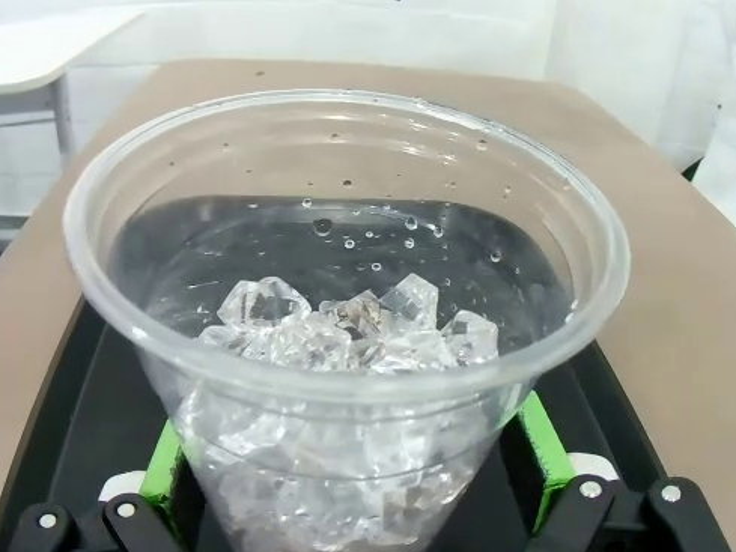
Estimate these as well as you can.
Distance of the spot at pixel column 656, row 127 from the lens?
A) 175.8 centimeters B) 329.6 centimeters
Answer: A)
Out of the spot at pixel column 280, row 8 and the spot at pixel column 386, row 86, which is closer in?
A) the spot at pixel column 280, row 8 B) the spot at pixel column 386, row 86
Answer: B)
Need depth of the spot at pixel column 640, row 355 from the camera.
A) 27.3 centimeters B) 4.1 centimeters C) 14.5 centimeters D) 7.7 centimeters
Answer: A)
What's the straight distance from the spot at pixel column 122, row 506 over to the spot at pixel column 656, row 127?
A) 208.4 centimeters B) 50.1 centimeters C) 102.2 centimeters
Answer: A)
